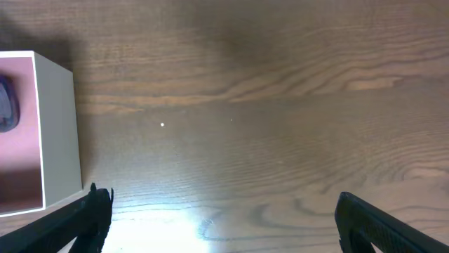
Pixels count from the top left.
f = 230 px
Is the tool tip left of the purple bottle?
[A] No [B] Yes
A

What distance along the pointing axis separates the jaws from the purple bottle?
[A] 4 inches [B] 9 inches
B

